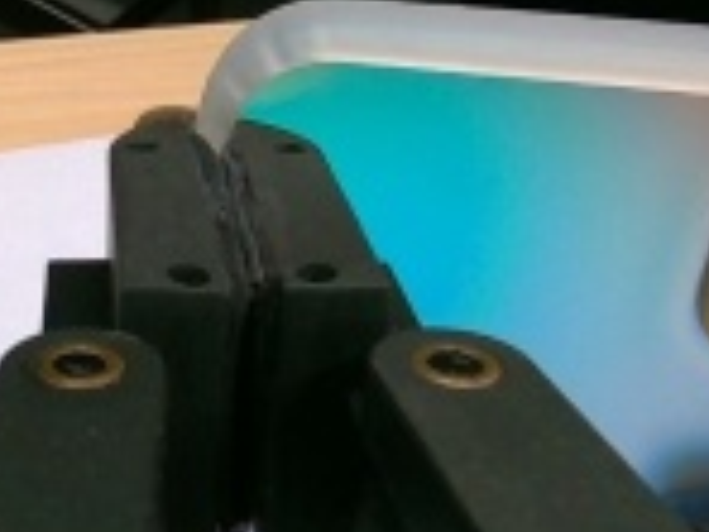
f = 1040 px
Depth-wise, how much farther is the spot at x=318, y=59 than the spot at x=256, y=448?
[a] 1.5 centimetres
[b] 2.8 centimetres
b
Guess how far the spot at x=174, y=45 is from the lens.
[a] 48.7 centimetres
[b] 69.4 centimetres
a
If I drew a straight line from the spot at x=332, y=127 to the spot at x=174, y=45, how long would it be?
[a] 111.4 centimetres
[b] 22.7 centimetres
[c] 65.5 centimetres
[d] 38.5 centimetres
d
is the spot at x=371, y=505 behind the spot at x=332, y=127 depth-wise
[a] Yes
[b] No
b
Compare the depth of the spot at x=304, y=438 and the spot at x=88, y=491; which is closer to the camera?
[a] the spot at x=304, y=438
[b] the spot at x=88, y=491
b
